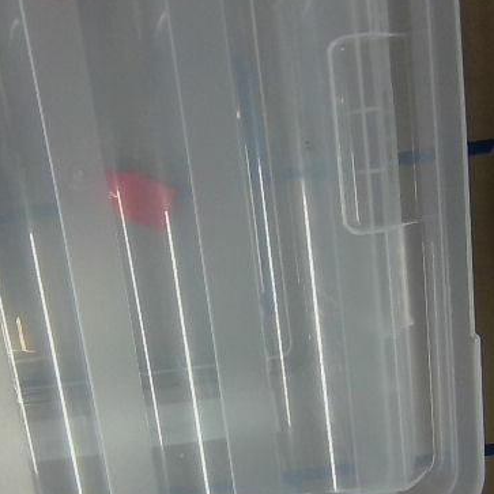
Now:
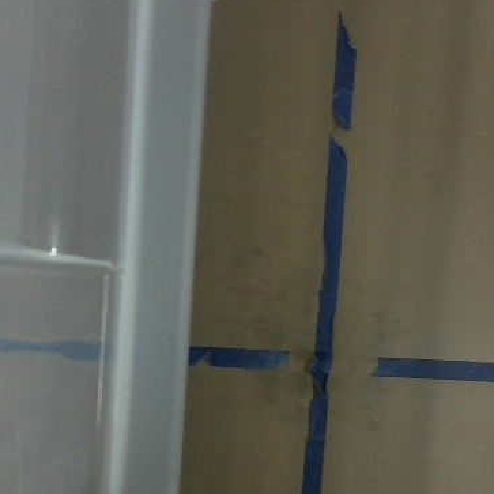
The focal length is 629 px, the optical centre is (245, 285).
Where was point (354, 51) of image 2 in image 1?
out of view
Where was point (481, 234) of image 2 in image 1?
out of view
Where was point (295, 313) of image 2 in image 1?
out of view
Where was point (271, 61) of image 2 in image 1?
out of view
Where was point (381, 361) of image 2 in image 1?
out of view
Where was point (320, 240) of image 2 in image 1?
out of view
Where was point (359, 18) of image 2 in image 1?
out of view
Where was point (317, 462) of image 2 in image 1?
out of view
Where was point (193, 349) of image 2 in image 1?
[487, 141]
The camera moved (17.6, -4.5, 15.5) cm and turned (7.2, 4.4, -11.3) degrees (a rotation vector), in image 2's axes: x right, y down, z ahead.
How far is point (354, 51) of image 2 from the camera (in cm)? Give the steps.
Match in image 1: out of view, so can't triangulate
Estimated depth ≈ 30.9 cm
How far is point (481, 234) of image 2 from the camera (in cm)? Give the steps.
Match in image 1: out of view, so can't triangulate
Estimated depth ≈ 32.1 cm
